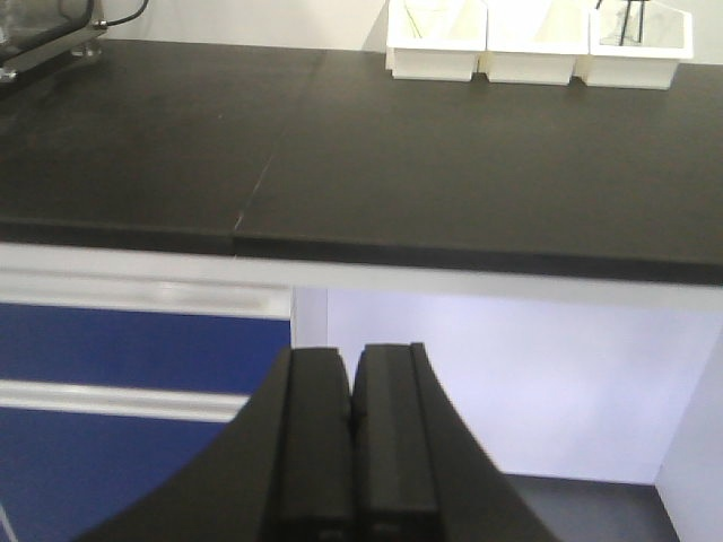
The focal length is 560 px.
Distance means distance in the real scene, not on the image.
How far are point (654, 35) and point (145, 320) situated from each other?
0.931m

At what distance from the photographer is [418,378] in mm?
108

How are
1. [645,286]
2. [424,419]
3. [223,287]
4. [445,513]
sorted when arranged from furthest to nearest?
[223,287], [645,286], [424,419], [445,513]

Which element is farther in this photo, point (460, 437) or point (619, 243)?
point (619, 243)

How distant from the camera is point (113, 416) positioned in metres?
0.621

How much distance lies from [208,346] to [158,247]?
0.411ft

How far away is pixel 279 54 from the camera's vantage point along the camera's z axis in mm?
1049

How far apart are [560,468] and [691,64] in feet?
2.620

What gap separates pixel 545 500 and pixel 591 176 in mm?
694

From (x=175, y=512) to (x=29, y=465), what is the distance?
73.8 cm

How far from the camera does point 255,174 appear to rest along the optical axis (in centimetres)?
58.2

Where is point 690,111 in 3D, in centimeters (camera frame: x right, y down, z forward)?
(49.5, -19.8, 82.6)

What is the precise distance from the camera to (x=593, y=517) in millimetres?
1001

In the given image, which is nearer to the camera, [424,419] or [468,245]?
[424,419]

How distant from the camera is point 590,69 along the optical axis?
0.896m

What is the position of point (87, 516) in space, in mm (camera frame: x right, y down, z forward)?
(-333, 341, 711)

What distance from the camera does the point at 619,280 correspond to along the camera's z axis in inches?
18.02

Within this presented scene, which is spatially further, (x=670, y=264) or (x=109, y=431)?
(x=109, y=431)

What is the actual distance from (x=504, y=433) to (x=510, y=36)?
694 millimetres

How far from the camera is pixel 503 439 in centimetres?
103.5

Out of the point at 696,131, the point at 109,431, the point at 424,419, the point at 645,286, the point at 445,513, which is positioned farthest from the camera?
the point at 696,131

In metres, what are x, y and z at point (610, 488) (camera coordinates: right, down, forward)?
(0.482, 0.451, 1.052)

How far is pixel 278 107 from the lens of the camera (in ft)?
2.531
